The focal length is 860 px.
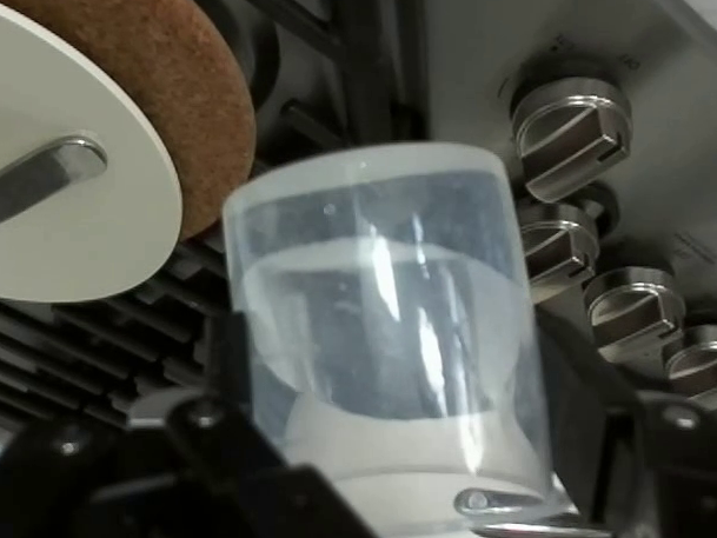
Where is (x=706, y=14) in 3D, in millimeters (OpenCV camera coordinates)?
(125, -93, 339)

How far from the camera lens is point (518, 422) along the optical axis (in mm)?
157

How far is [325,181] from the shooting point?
15.4cm

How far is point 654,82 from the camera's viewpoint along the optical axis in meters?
0.35

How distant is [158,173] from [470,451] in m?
0.21

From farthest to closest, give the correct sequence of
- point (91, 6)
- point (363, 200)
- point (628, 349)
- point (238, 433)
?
point (628, 349)
point (91, 6)
point (363, 200)
point (238, 433)

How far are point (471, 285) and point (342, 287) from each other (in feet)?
0.08

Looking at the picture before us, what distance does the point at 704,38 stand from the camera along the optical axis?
0.34 m

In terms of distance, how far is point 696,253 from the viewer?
0.43 meters

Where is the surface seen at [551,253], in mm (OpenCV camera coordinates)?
(80, -7, 385)

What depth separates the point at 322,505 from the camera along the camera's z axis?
0.10 metres

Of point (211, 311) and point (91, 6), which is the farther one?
point (211, 311)

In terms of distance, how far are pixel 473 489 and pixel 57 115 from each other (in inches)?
8.89

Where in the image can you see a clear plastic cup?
[385, 292]

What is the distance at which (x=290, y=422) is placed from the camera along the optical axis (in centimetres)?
15.2

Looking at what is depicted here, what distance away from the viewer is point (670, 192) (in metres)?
0.40

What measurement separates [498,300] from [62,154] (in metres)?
0.21

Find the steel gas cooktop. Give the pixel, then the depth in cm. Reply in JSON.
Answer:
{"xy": [704, 117], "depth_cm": 36.4}

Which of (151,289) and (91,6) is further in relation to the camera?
(151,289)

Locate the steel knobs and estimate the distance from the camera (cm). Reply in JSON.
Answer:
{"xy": [575, 134], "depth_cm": 33.3}

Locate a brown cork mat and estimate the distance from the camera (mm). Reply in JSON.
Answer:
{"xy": [138, 22], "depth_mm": 281}
